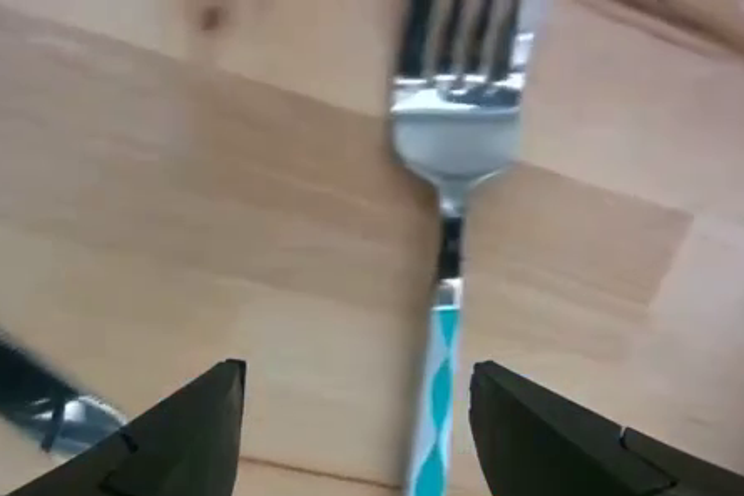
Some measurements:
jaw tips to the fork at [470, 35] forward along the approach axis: 1.2 inches
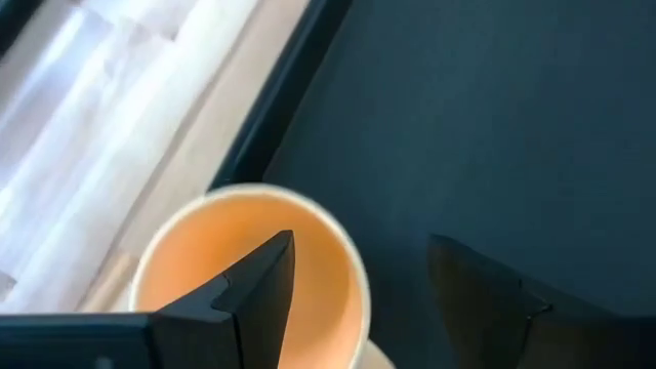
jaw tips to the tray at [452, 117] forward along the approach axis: 5.9 inches
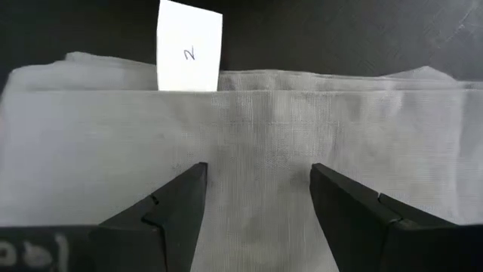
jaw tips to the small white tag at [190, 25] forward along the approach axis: 0.5 inches
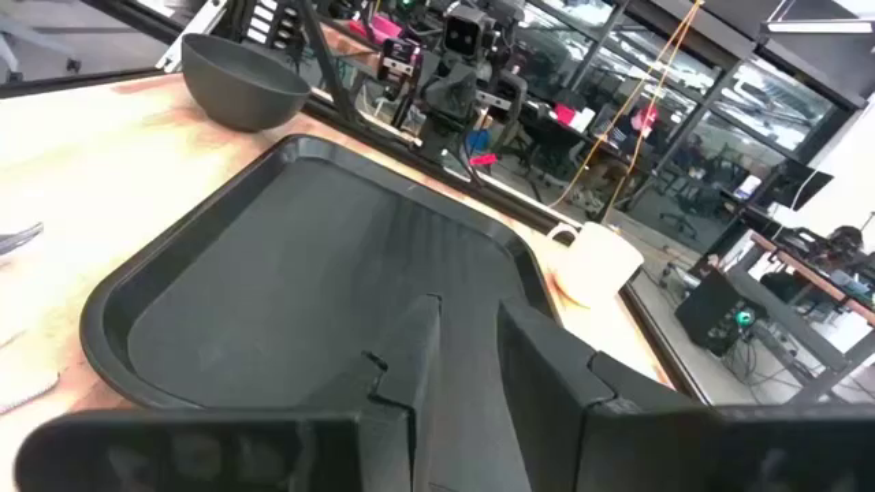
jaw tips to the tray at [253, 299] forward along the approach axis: 7.4 inches
